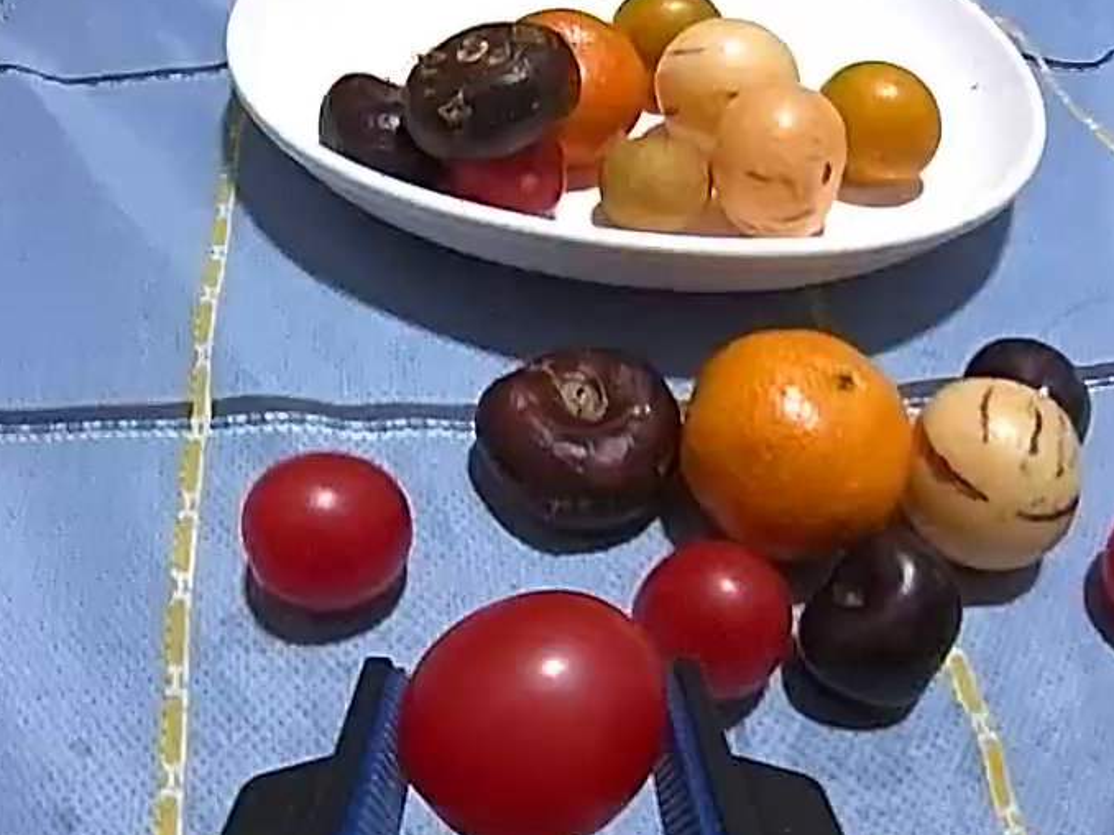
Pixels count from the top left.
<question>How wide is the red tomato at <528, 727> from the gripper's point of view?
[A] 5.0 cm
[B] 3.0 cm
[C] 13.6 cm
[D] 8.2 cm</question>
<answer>B</answer>
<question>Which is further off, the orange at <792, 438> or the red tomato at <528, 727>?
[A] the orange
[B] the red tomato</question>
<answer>A</answer>
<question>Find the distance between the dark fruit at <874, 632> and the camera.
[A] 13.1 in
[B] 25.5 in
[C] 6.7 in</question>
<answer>C</answer>
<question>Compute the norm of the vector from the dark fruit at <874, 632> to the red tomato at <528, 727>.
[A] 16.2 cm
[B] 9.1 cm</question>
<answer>B</answer>
